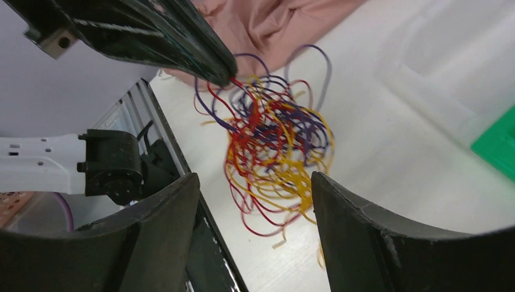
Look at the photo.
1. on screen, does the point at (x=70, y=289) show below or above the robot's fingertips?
Below.
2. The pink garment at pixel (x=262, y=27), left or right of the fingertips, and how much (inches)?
Right by 0.4 in.
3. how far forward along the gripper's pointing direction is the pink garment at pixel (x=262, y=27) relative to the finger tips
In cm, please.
Approx. 34.6 cm.
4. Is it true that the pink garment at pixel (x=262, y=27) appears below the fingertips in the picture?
No.
